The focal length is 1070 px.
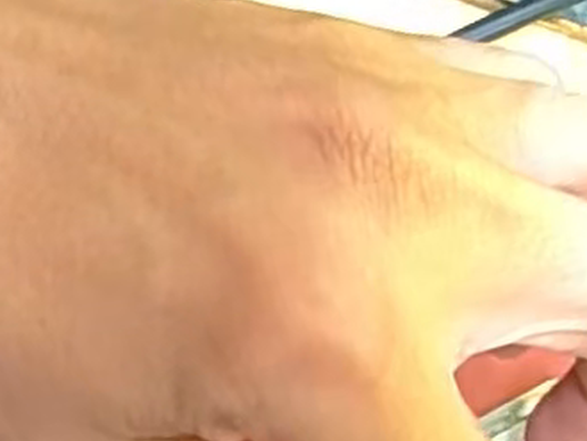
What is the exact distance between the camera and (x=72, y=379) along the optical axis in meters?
0.134

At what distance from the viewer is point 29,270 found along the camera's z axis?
134mm

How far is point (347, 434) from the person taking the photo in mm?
128

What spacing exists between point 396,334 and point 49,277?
1.71 inches

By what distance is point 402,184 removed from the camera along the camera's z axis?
134 millimetres

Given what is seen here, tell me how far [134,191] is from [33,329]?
21mm

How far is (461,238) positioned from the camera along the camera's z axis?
0.452ft

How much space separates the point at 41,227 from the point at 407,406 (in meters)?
0.050

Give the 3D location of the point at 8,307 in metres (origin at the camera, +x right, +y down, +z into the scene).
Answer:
(-0.035, 0.011, 0.135)

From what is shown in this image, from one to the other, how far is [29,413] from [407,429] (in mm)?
49

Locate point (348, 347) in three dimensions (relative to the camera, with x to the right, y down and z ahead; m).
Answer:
(0.006, 0.015, 0.122)

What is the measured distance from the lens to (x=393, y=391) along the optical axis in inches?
4.98

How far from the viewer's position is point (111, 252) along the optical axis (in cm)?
13.1

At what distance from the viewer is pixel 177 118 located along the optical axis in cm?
13.7

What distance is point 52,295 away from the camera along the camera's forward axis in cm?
13.4

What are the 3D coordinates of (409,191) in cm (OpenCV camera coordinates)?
(1.5, -0.4, 13.5)

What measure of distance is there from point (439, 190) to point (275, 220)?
0.023 m
